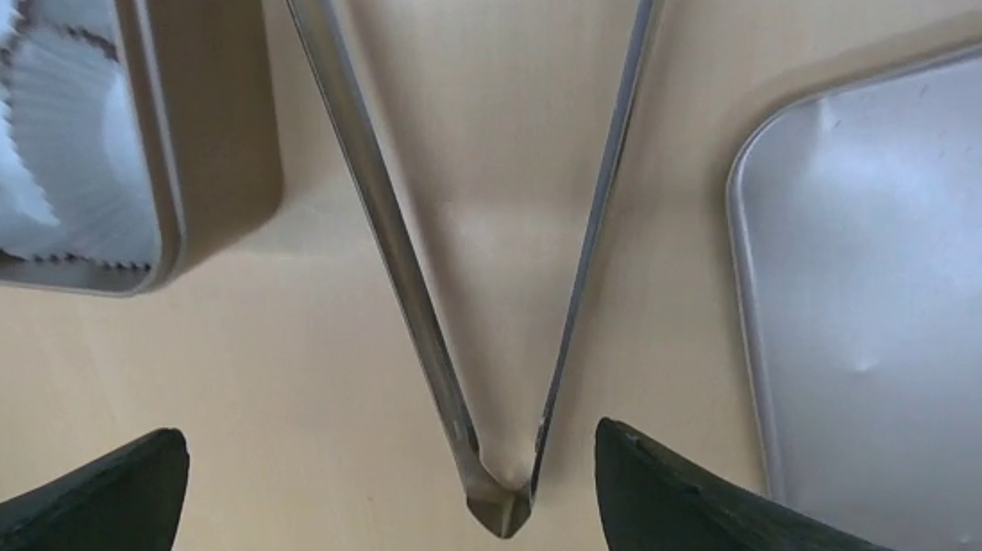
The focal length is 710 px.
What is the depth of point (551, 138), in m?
0.193
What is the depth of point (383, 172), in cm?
21.4
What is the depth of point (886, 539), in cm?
21.0
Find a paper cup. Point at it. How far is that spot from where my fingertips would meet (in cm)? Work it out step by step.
Where the fingertips would meet: pixel (388, 442), depth ~ 14.9 cm
Paper cup: pixel (74, 117), depth ~ 22.1 cm
Ahead = object depth - fingertip depth = 22.1 - 14.9 = 7.2 cm
Right of the fingertips ~ -10.2 cm
Down from the fingertips ~ -9.3 cm
Distance = sqrt(ahead**2 + right**2 + down**2) = sqrt(7.2**2 + (-10.2)**2 + (-9.3)**2) = 15.6 cm
